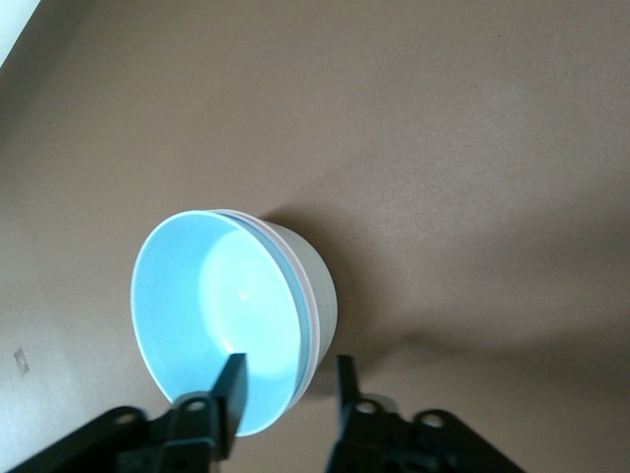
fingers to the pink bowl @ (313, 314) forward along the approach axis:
0.033 meters.
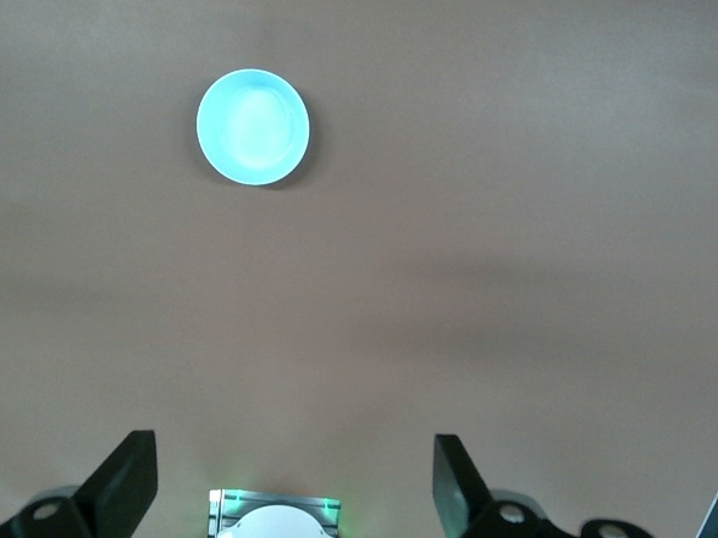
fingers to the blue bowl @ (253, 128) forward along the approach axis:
0.401 meters.
